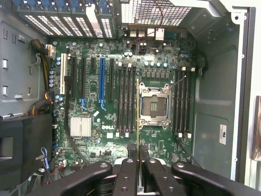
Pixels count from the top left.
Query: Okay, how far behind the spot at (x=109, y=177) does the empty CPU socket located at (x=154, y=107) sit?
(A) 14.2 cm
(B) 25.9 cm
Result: (B)
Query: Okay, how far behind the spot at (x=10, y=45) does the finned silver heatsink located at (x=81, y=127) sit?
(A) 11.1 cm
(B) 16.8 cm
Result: (A)
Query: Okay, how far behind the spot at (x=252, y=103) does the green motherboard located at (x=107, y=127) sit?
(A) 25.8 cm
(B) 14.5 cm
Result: (B)
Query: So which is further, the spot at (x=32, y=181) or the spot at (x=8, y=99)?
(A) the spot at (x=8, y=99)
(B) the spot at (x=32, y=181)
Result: (B)
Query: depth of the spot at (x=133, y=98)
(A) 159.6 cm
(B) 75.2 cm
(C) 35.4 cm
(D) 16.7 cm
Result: (C)
